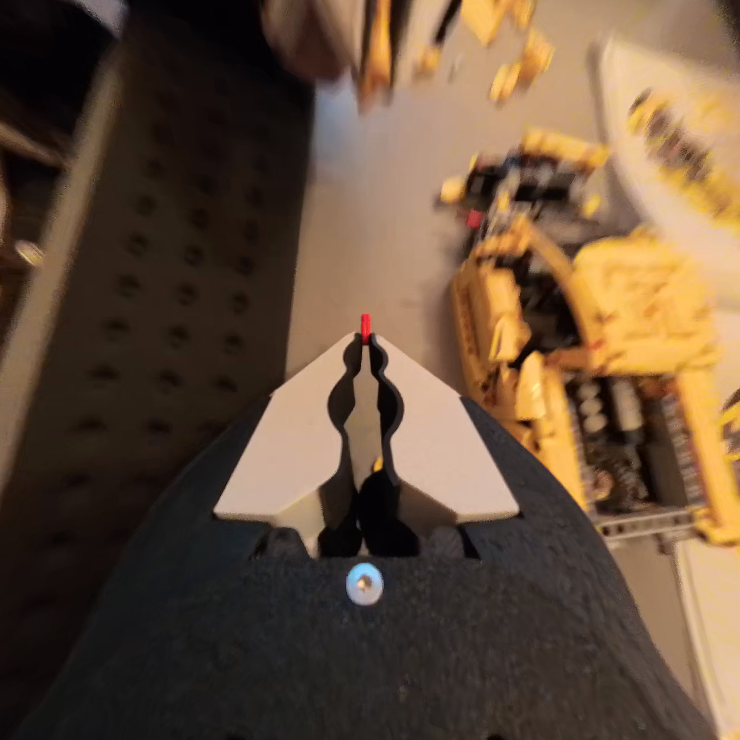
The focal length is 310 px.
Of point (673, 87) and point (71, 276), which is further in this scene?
point (673, 87)

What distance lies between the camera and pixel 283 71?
0.19 meters

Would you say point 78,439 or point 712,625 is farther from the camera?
point 712,625

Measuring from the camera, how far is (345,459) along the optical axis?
0.250 feet

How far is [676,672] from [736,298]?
0.24 meters

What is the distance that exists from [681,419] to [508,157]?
0.19 metres

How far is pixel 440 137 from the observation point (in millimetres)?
230

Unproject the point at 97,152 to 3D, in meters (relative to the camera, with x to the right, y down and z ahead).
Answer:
(-0.157, -0.126, 0.179)

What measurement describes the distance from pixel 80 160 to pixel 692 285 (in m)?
0.33

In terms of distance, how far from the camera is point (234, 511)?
64 millimetres

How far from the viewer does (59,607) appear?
0.379 ft

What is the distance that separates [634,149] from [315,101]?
26.2cm

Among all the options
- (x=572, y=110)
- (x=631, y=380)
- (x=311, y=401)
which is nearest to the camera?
(x=311, y=401)

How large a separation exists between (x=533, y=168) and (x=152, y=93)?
0.23 m

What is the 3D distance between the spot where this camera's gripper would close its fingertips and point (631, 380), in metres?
0.14

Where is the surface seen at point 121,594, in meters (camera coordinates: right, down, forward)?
(-0.042, 0.038, 0.052)

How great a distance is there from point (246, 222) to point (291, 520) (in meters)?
0.16

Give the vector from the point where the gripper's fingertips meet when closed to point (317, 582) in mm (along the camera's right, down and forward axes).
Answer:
(-8, 49, -102)

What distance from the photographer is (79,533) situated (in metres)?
0.12

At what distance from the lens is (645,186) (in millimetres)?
243

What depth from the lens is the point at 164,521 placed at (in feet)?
0.20

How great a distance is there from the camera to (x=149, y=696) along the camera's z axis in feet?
0.13

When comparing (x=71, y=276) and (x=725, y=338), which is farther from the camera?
(x=725, y=338)

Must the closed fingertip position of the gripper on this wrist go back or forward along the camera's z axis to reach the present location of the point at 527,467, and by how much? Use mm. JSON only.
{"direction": "back", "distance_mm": 79}

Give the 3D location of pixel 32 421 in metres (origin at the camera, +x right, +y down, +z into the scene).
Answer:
(-0.136, 0.021, 0.125)

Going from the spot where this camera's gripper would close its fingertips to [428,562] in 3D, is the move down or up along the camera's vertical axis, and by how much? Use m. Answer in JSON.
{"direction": "down", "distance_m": 0.048}

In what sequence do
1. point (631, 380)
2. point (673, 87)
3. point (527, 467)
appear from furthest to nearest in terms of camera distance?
1. point (673, 87)
2. point (631, 380)
3. point (527, 467)
